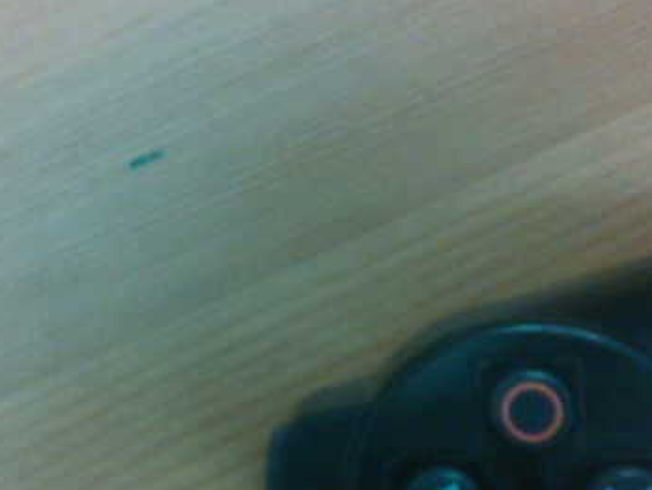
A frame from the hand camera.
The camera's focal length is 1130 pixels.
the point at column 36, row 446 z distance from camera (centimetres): 16.8
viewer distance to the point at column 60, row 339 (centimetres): 16.8
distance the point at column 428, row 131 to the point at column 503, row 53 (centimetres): 1.6
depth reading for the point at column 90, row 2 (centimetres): 17.0
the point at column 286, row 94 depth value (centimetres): 17.3
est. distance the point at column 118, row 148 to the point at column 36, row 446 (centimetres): 4.7
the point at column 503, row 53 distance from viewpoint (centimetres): 17.7
